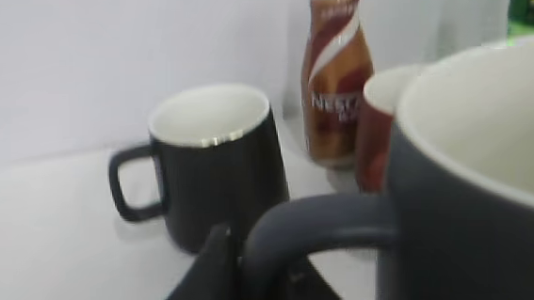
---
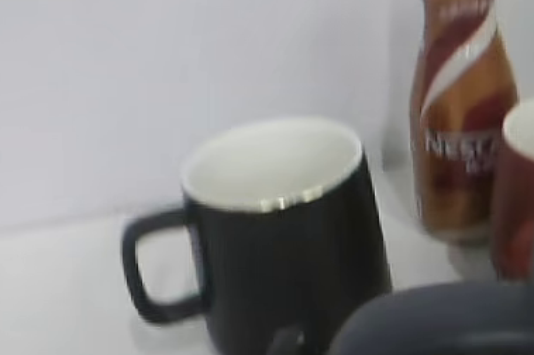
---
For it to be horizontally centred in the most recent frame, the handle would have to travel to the right.
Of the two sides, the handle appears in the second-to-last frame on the left.
